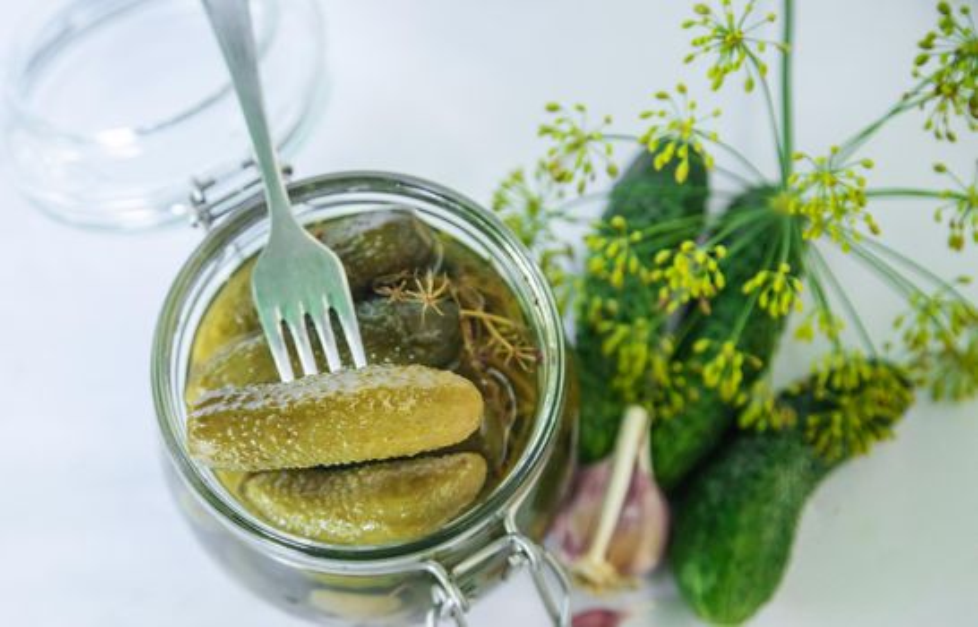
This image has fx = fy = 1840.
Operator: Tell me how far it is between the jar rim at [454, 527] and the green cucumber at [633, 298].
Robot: ~129 mm
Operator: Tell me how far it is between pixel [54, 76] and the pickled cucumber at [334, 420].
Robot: ~279 mm
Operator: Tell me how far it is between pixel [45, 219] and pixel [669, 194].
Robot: ~212 mm
